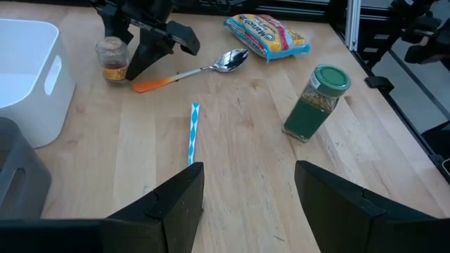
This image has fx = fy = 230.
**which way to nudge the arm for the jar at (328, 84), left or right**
right

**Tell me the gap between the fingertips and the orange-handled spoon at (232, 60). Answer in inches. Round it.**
12

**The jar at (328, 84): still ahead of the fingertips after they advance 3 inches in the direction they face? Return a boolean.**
True

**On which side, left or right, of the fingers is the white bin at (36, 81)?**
left

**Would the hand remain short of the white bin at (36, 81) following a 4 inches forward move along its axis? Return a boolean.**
True

